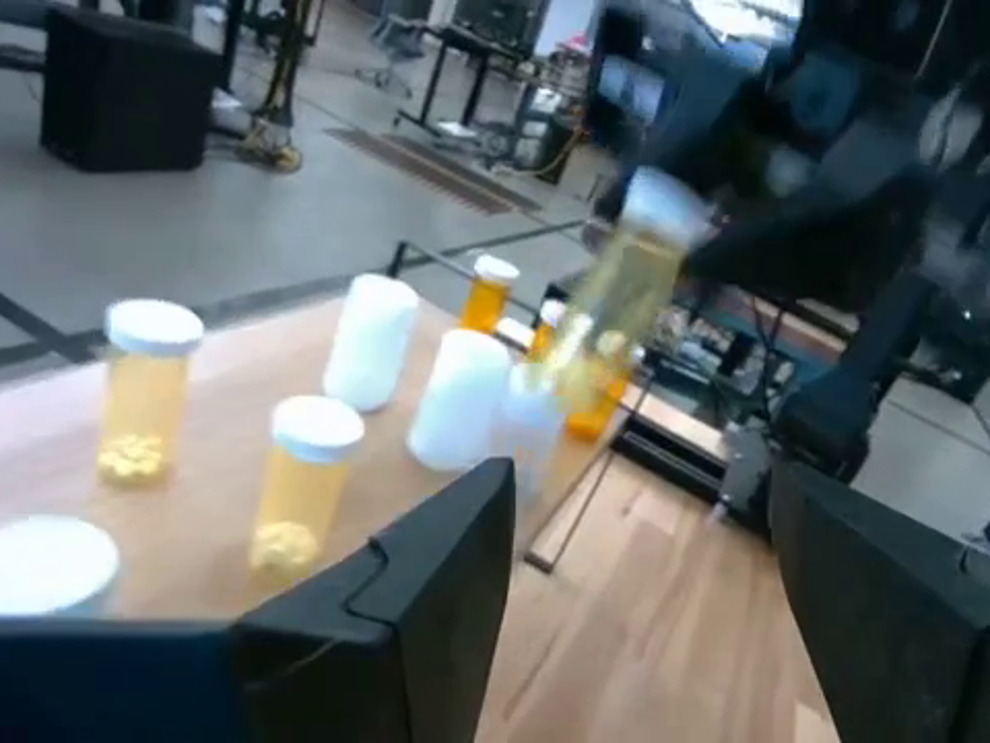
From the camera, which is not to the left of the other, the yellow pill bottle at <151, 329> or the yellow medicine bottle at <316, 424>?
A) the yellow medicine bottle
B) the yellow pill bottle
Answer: A) the yellow medicine bottle
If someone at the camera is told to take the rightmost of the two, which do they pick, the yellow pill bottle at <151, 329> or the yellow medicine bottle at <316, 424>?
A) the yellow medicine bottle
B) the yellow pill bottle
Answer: A) the yellow medicine bottle
